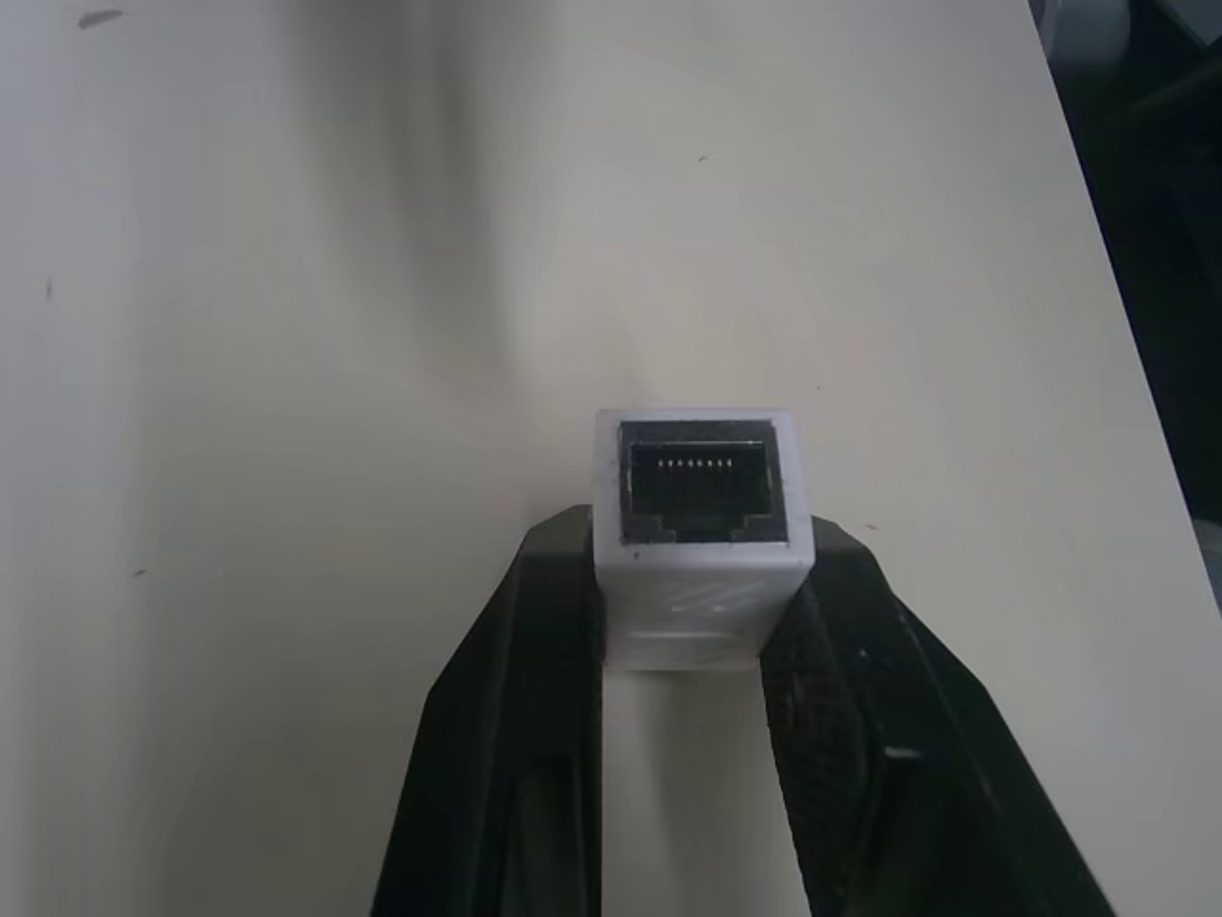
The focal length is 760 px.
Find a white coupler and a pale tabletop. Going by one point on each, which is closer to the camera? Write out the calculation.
White coupler: pixel (697, 556), depth ≈ 7.2 cm
Pale tabletop: pixel (287, 381), depth ≈ 10.5 cm
Comparison: 7.2 < 10.5
Closer to the camera: white coupler
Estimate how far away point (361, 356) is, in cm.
10.7
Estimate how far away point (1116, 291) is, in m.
0.124
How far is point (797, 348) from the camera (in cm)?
11.5
